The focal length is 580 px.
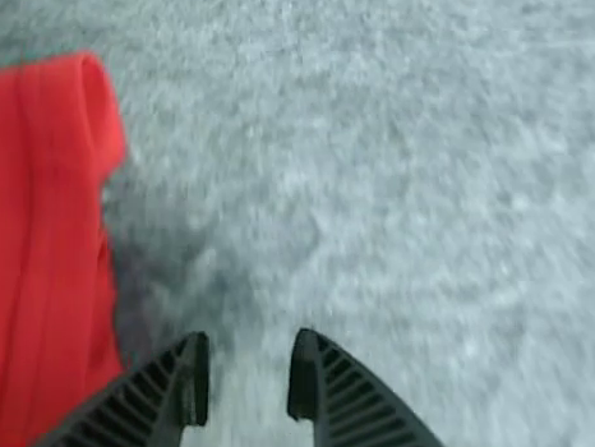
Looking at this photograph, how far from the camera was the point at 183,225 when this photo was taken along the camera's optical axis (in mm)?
170

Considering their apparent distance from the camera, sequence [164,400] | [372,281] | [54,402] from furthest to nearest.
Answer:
[372,281], [54,402], [164,400]

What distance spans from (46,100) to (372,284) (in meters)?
0.10

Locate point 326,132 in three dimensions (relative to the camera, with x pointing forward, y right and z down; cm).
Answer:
(17.0, 0.8, -2.6)

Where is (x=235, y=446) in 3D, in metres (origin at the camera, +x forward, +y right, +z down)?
(0.162, -0.018, 0.063)

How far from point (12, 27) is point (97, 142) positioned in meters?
0.07

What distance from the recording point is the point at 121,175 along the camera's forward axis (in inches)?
6.84

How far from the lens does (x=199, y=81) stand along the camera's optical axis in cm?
17.7

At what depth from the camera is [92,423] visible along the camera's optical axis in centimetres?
9.3

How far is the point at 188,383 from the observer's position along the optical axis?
0.12m

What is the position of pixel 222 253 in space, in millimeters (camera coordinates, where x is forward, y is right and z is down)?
(169, -22, 9)

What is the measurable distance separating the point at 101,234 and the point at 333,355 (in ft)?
0.22

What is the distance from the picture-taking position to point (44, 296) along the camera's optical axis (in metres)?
0.14

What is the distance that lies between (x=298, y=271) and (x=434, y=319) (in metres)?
0.04

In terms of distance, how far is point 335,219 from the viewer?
0.17 metres

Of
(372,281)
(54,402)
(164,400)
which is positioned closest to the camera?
(164,400)

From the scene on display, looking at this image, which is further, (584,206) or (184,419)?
(584,206)

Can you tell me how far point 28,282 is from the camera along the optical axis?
5.54 inches

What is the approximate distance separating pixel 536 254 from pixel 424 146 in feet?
0.14

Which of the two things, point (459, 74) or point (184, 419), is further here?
point (459, 74)

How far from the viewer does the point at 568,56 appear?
0.543 feet

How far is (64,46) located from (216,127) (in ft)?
0.19

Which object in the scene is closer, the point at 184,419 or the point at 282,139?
the point at 184,419
